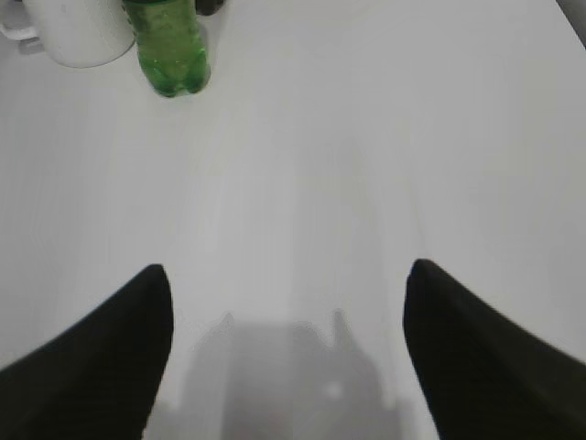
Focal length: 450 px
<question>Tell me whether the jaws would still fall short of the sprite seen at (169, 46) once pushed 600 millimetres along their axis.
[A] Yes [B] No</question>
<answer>[B] No</answer>
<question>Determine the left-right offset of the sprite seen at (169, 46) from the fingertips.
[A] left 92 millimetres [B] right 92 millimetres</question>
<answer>[A] left 92 millimetres</answer>
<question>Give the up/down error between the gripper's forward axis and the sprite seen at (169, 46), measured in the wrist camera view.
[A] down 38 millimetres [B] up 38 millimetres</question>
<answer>[B] up 38 millimetres</answer>
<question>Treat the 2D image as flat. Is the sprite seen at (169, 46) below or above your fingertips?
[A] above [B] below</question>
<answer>[A] above</answer>
